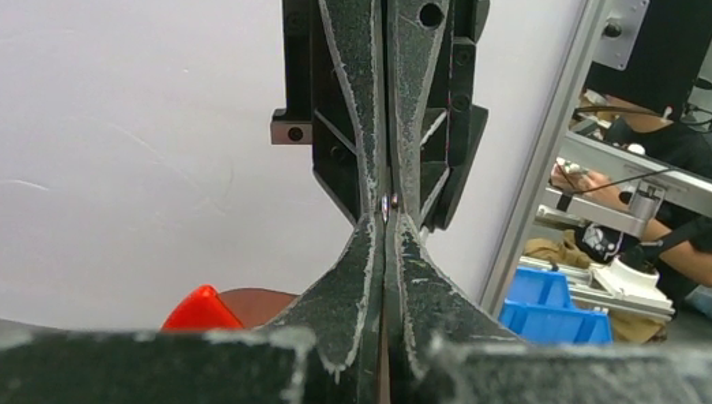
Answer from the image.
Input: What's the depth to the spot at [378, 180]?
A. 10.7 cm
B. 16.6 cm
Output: B
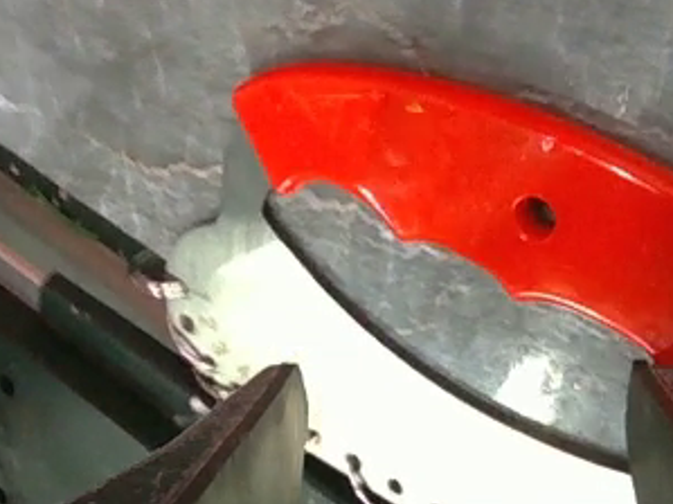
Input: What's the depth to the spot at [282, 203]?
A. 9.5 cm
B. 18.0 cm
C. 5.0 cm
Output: B
